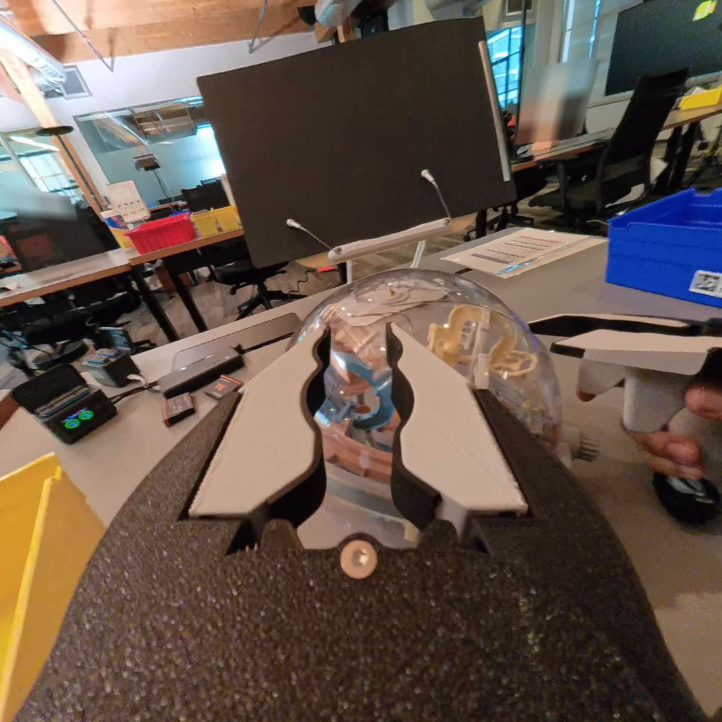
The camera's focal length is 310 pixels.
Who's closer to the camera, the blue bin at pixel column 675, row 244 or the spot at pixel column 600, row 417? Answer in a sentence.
Measured from the camera, the closer of the blue bin at pixel column 675, row 244 and the spot at pixel column 600, row 417 is the spot at pixel column 600, row 417.

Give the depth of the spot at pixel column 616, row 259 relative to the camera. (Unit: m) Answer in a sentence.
The spot at pixel column 616, row 259 has a depth from the camera of 0.504 m.

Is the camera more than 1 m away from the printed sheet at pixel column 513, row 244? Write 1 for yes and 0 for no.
0

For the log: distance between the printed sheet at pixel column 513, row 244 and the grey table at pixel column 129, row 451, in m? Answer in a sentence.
A straight line from the printed sheet at pixel column 513, row 244 to the grey table at pixel column 129, row 451 would be 0.877 m long.

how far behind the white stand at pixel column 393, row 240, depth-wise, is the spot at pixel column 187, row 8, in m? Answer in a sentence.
Measured from the camera, the spot at pixel column 187, row 8 sits behind the white stand at pixel column 393, row 240 by 4.030 m.

